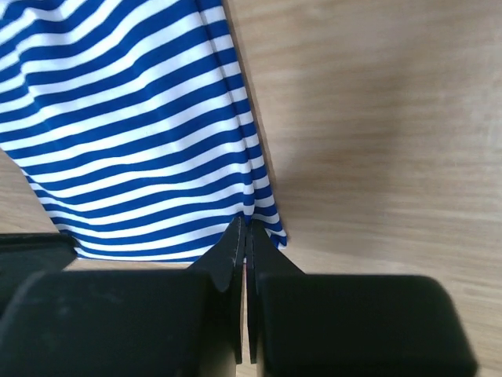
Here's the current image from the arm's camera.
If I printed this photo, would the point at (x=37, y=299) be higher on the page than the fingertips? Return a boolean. false
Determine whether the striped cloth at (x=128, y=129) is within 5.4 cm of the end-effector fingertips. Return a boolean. false
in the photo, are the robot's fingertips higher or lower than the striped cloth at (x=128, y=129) lower
